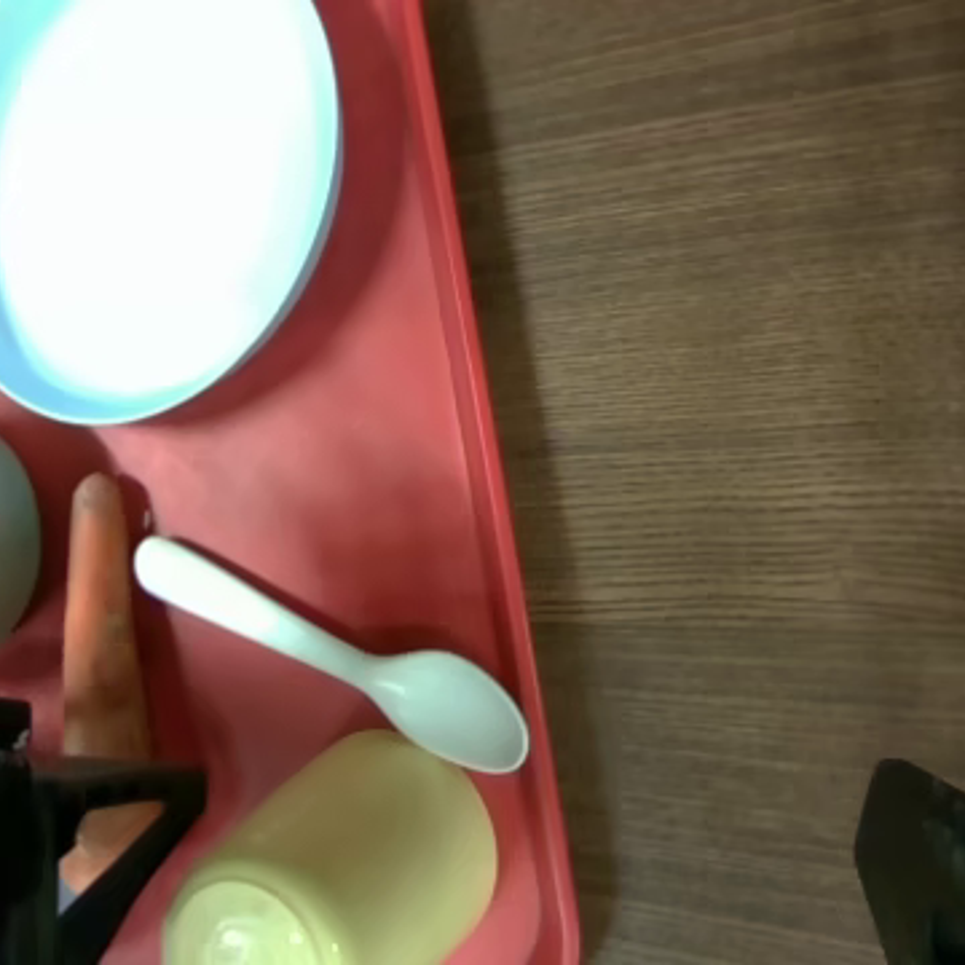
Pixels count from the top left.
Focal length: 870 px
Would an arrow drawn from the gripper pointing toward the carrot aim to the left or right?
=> left
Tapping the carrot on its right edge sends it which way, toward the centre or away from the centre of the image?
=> away from the centre
